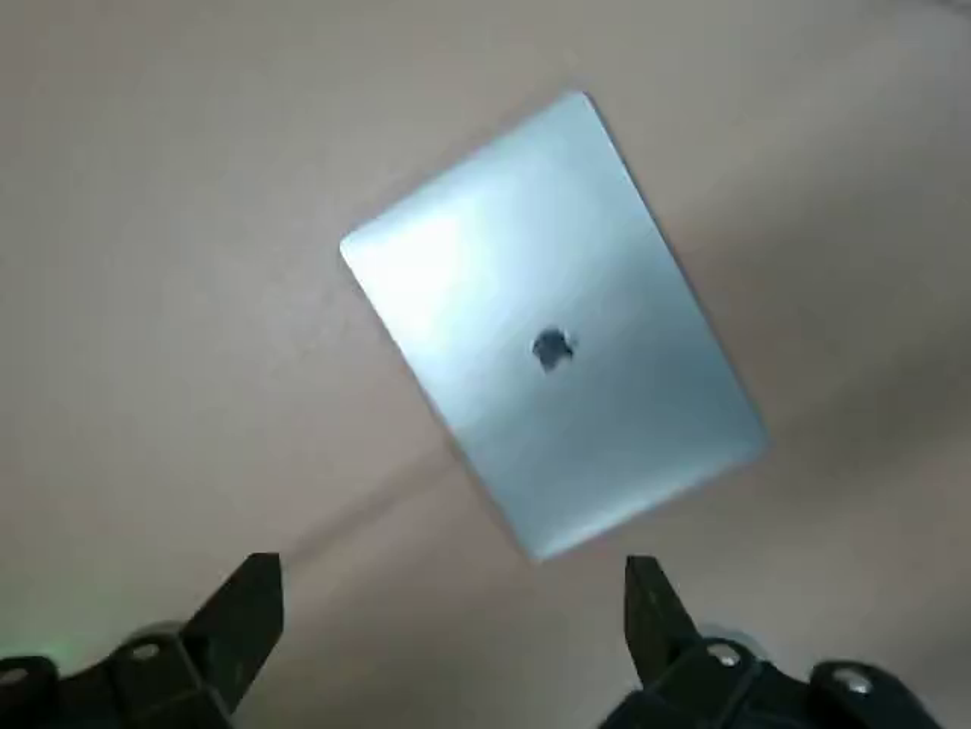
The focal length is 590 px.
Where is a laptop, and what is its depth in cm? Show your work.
Location: (556, 328)
Edges: (459, 164), (643, 510)
Span in pixels = √((643 − 459)² + (510 − 164)²) = 392 px
Actual span ≈ 31.5 cm
Distance from the camera = focal length × actual span ÷ span in pixels = 590 × 31.5 ÷ 392 = 47.4 cm
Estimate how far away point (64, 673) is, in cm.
57.2
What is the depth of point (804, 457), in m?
0.473
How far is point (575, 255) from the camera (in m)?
0.451
